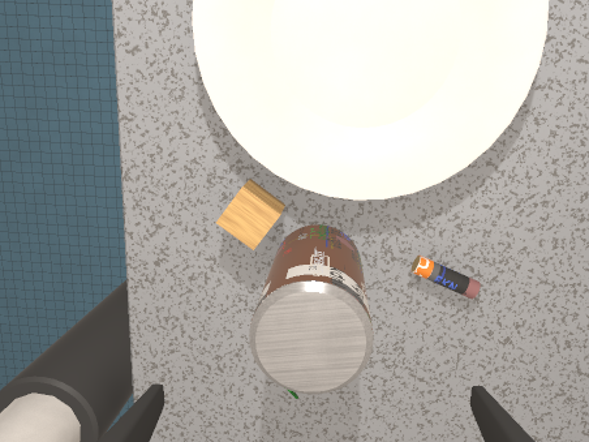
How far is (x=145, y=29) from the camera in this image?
13.31 inches

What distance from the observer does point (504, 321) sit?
0.37 metres

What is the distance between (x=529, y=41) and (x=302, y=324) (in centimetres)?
22.6

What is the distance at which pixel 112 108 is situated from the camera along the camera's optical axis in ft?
3.53

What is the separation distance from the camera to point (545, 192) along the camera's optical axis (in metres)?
0.34

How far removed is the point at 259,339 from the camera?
25.5 centimetres

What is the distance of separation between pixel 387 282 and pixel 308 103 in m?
0.15

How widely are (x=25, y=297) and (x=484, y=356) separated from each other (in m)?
1.16

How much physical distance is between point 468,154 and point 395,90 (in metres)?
0.07

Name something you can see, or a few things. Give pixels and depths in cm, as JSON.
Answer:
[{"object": "plate", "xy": [369, 38], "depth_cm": 32.3}, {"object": "cube", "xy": [250, 214], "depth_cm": 33.1}, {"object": "can", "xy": [313, 313], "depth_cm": 24.8}, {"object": "battery", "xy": [446, 277], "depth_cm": 35.0}]

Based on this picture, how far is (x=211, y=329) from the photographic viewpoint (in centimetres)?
39.1

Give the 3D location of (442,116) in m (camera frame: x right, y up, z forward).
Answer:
(0.102, 0.071, 0.327)

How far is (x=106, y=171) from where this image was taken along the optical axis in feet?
3.65

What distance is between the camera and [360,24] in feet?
1.05

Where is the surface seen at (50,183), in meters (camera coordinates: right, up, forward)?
(-0.559, 0.087, 1.130)
